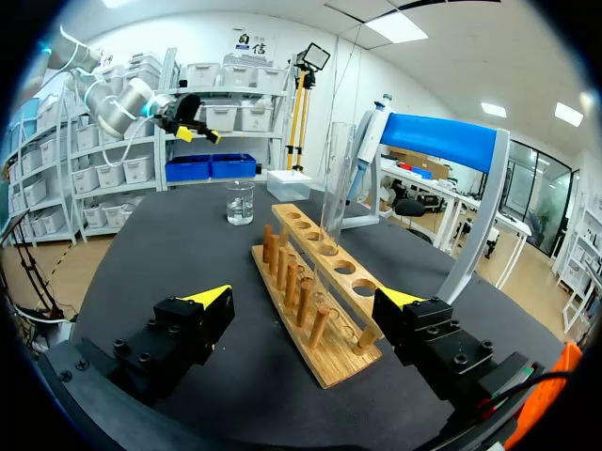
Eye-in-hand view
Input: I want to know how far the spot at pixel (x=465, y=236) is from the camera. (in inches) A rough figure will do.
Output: Looks like 96 inches.
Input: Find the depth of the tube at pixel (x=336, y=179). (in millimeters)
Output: 170 millimeters from the camera.
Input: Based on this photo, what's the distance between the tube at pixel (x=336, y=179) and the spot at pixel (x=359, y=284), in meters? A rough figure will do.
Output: Best guess: 0.09 meters.
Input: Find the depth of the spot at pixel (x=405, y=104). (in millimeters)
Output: The camera is 2938 millimeters from the spot at pixel (x=405, y=104).
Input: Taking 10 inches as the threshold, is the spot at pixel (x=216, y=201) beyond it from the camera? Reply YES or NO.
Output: YES
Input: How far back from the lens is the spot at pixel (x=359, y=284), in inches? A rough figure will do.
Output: It's roughly 6 inches from the lens.
